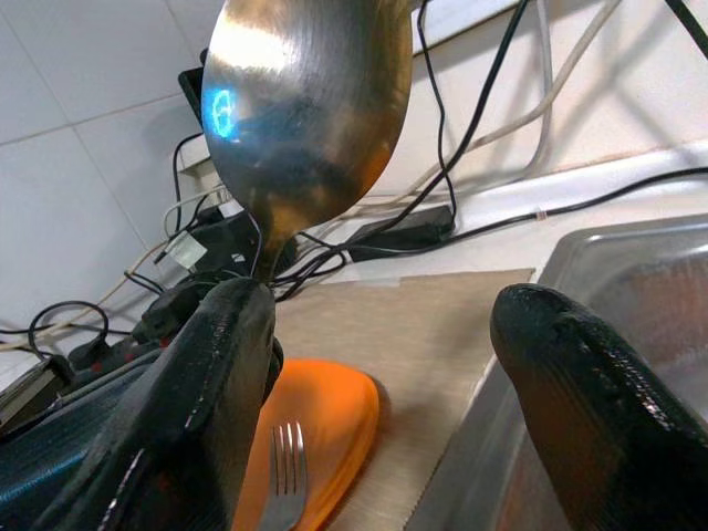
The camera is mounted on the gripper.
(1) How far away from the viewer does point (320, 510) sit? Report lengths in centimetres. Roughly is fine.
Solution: 23 cm
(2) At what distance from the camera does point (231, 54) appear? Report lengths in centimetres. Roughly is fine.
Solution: 10 cm
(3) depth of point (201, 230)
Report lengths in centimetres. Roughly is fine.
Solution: 68 cm
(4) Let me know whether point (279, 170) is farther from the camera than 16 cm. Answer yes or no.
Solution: no
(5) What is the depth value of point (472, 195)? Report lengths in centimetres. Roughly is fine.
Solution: 52 cm
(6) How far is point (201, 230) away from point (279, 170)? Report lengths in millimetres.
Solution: 614 mm
